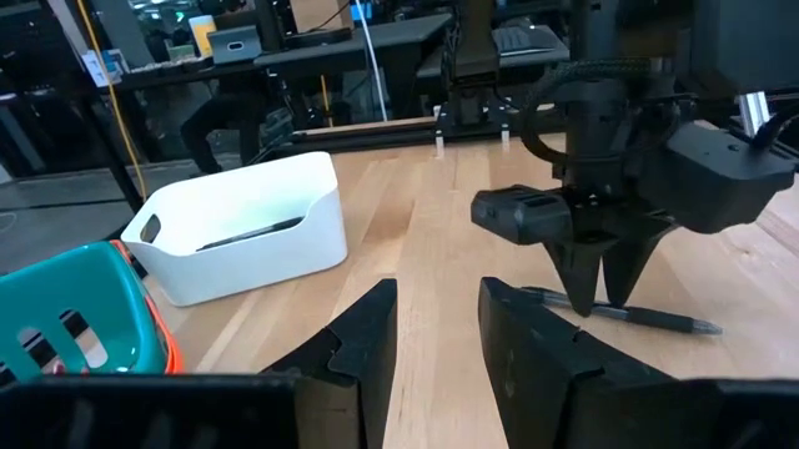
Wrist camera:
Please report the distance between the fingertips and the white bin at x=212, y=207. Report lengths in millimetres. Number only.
434
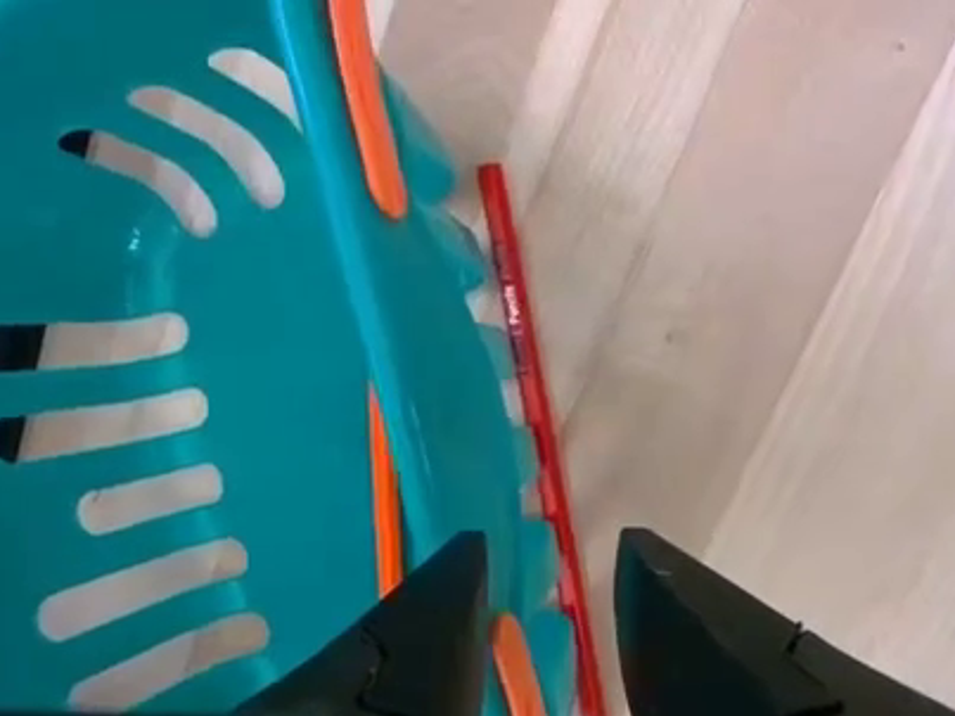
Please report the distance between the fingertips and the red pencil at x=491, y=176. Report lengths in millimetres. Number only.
136
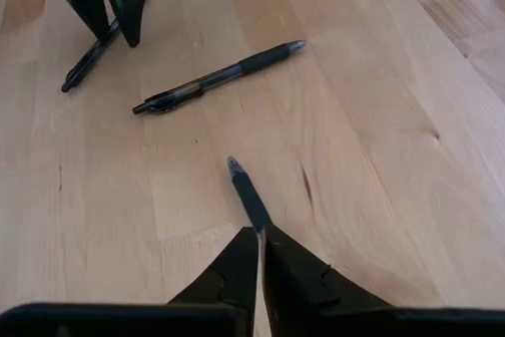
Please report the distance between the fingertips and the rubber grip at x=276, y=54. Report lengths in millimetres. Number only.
183
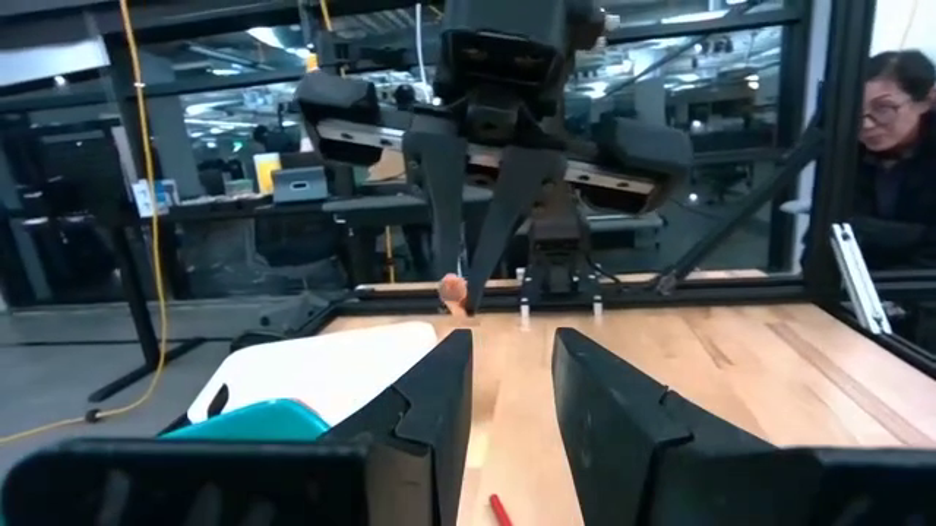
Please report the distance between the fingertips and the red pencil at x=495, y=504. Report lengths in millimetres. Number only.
279
